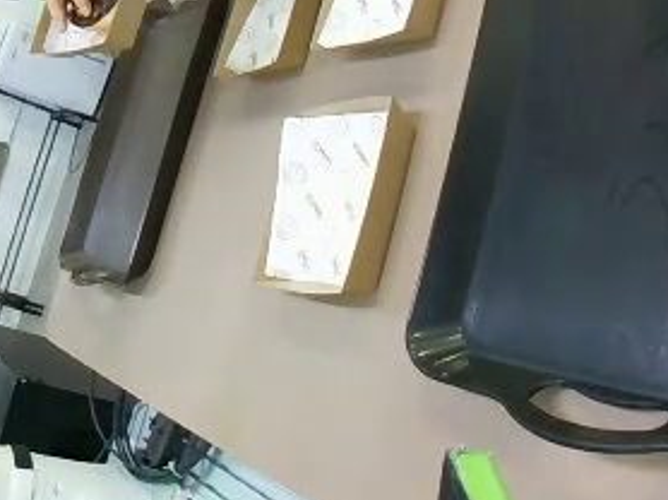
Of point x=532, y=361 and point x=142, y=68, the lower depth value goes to point x=532, y=361.
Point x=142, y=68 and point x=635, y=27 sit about 80.5 cm from each other.
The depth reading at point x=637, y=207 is 43.8 cm.
